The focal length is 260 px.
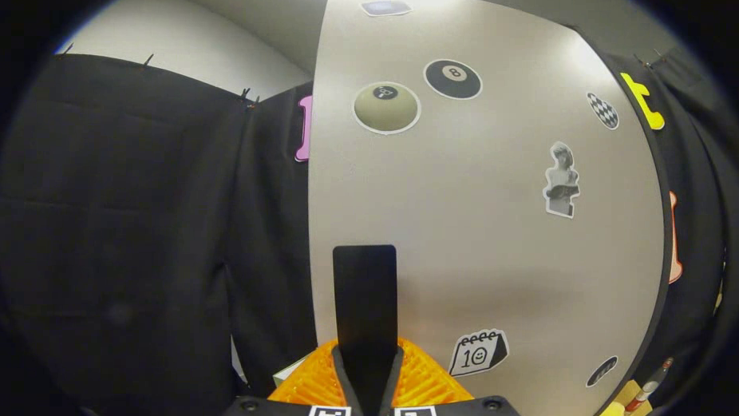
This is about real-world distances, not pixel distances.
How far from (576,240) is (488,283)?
0.302 ft

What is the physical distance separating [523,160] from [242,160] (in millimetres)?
1097

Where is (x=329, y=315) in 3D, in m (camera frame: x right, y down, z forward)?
(-0.025, 0.074, 0.144)

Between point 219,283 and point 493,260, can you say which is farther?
point 219,283

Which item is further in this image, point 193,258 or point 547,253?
point 193,258

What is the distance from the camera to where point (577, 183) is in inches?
6.60

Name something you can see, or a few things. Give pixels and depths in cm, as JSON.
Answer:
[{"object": "cabinet door", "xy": [488, 253], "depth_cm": 15.9}, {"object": "black handle", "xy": [365, 301], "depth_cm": 12.1}]

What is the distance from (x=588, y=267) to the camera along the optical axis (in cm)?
15.7

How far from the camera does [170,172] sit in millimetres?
769

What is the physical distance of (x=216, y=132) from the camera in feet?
3.287

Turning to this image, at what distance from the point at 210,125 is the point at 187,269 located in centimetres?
71.9

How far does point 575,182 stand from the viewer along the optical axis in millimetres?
168

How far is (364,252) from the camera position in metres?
0.126

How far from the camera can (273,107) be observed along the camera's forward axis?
1.061 m

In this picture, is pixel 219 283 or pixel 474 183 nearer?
pixel 474 183

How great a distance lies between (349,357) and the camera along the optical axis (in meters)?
0.112

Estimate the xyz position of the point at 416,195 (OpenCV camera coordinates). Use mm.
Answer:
(29, -10, 163)

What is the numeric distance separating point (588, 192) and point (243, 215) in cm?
100.4
